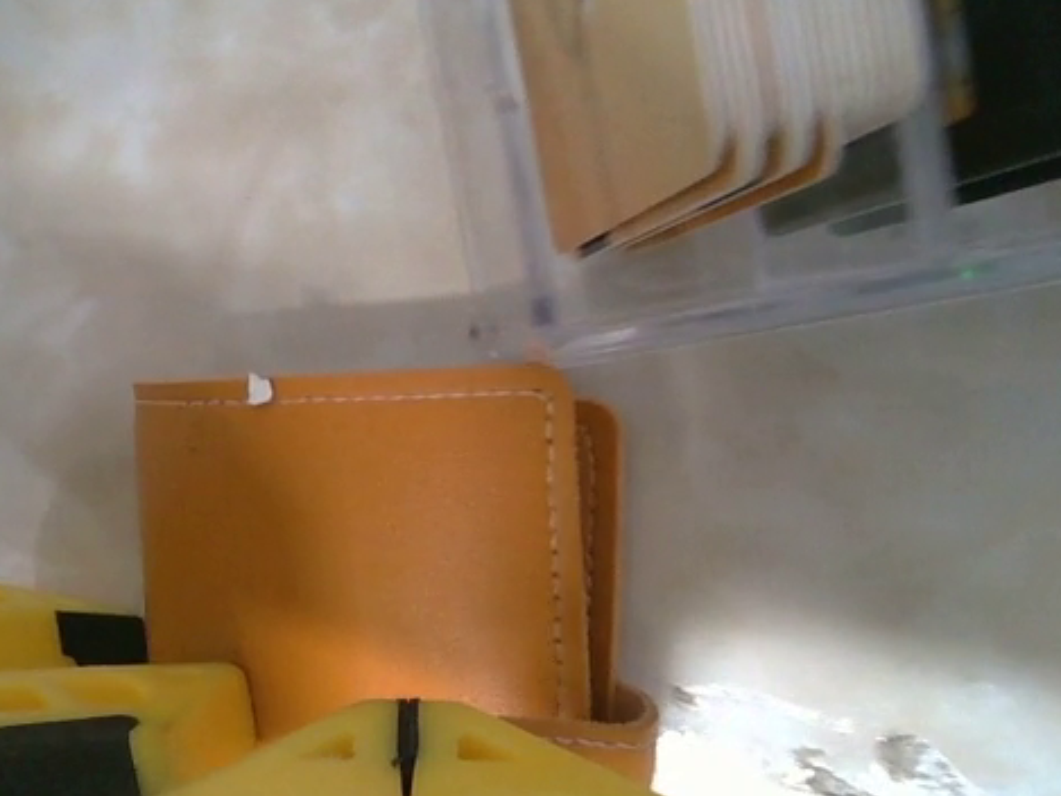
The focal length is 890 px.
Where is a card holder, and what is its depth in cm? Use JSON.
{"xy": [363, 543], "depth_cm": 12.3}
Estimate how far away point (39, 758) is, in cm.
9.2
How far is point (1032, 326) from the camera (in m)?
0.110
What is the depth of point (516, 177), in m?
0.130
